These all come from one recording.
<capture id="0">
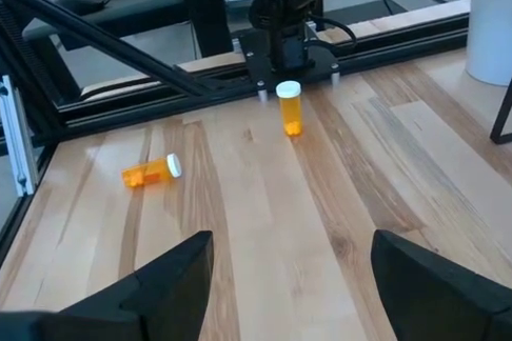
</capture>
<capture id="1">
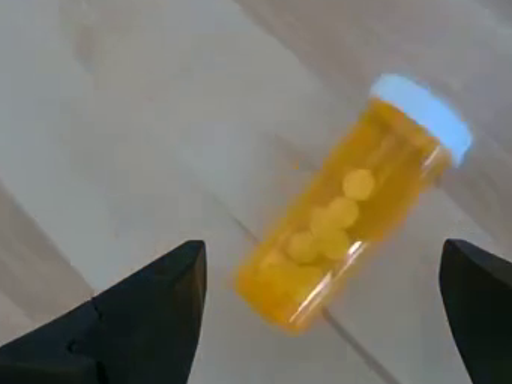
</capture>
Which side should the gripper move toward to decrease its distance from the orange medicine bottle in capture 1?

right

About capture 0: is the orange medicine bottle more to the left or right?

left

